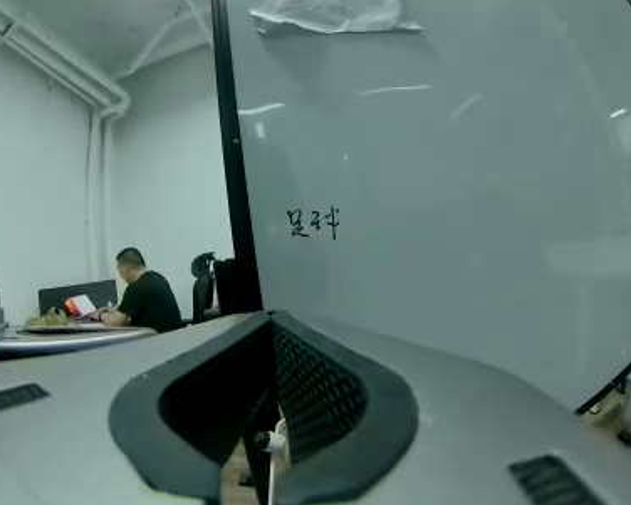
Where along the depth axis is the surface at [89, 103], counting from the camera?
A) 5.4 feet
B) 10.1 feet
A
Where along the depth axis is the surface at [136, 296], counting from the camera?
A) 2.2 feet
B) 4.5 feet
B
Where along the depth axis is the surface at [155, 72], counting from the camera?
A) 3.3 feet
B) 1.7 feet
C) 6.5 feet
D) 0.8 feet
C
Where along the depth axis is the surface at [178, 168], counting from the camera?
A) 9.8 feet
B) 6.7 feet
B
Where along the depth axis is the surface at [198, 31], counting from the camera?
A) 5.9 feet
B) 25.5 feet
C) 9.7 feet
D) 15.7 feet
A
